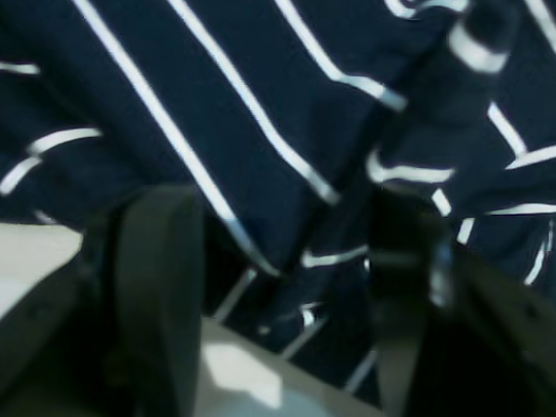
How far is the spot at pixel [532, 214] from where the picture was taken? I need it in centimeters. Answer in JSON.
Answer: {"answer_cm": 16.6}
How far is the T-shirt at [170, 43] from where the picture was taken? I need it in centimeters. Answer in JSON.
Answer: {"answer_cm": 17.1}
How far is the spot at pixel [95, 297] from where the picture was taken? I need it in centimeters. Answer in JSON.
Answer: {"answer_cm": 8.4}
